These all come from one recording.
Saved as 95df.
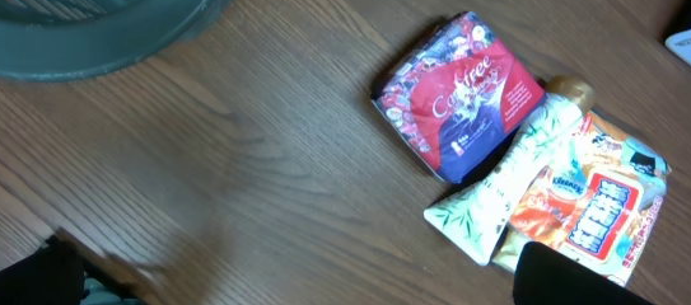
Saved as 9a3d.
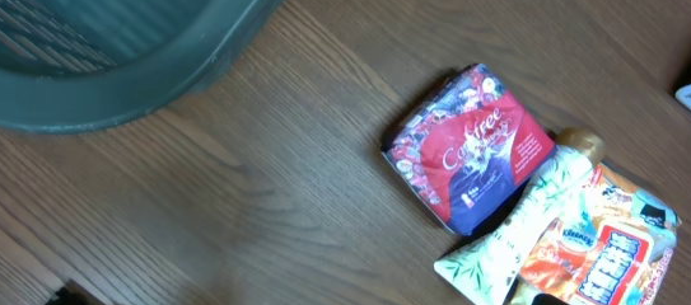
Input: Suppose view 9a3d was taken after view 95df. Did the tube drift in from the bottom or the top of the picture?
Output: the top
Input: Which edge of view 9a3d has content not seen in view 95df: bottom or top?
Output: top
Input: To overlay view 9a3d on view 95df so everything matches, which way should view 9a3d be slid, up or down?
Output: up
